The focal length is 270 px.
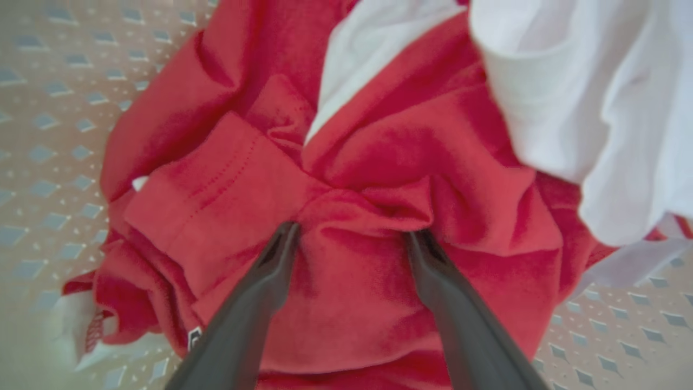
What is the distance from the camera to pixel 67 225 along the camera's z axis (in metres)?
0.107

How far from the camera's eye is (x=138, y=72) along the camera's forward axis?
0.114 m

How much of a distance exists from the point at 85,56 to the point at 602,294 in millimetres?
252

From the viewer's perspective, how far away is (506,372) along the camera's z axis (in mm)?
51

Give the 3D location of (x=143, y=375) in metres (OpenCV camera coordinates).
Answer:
(-0.090, 0.075, 0.112)

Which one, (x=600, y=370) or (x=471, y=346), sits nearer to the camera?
(x=471, y=346)

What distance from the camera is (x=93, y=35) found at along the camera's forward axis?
0.087m

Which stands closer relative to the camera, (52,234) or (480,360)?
(480,360)

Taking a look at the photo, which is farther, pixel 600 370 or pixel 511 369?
pixel 600 370

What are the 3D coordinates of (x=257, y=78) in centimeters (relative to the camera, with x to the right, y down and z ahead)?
(-4.1, -5.9, 11.9)

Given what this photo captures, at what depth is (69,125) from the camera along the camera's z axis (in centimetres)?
10.5

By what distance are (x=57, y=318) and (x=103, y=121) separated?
85mm

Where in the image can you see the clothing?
[351,281]

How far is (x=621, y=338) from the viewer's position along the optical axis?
0.113 metres

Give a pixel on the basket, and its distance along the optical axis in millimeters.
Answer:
(54,136), 101 millimeters

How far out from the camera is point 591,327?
0.124 metres

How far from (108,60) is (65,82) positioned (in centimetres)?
1.7

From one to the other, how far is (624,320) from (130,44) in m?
0.248

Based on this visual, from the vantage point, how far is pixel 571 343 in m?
0.125
